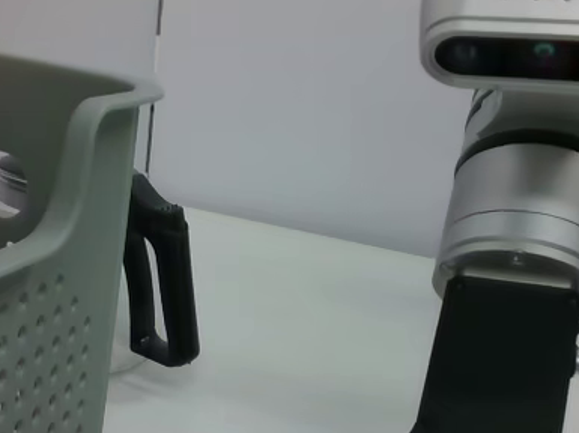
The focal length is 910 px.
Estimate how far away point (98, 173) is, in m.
0.262
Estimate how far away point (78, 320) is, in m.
0.286
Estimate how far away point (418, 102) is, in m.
0.834
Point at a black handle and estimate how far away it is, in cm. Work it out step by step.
Position in the image: (157, 220)
Opposite edges: (150, 185), (167, 365)
Size in pixels = sqrt((167 - 150)^2 + (365 - 185)^2) = 181 px
Actual size: about 10.0 cm
Depth = focal length * actual size / size in pixels = 910 * 10.0 / 181 = 50.3 cm
